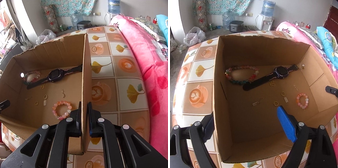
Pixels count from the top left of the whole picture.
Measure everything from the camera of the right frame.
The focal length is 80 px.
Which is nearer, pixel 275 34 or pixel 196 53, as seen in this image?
pixel 196 53

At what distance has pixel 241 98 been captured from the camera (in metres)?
0.20

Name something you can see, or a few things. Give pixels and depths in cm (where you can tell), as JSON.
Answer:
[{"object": "black watch", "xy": [275, 76], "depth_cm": 24.7}, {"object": "rice cooker", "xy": [236, 26], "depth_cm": 115.5}, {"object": "open cardboard box", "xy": [261, 52], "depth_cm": 22.2}, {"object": "small pink bead bracelet", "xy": [302, 101]}, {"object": "large multicoloured bead bracelet", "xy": [241, 75]}, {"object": "water dispenser", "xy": [265, 23]}]

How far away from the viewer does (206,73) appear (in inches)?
8.72

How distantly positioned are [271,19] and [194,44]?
61.04 inches

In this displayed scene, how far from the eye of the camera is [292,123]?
75 millimetres

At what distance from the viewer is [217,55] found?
0.12 m

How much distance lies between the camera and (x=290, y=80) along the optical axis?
25.8 cm

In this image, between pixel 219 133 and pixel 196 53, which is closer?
pixel 219 133

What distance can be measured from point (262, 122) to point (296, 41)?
250 millimetres

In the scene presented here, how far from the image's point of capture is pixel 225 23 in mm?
1247

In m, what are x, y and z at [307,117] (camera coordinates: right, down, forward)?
(0.167, 0.100, 0.200)

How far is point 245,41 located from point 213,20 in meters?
1.80

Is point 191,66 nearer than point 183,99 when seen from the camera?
No

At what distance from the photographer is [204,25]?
110.3cm

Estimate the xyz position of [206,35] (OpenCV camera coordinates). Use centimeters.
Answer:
(-88.0, -94.0, 116.1)

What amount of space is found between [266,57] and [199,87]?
215 mm

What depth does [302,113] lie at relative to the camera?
0.668 feet
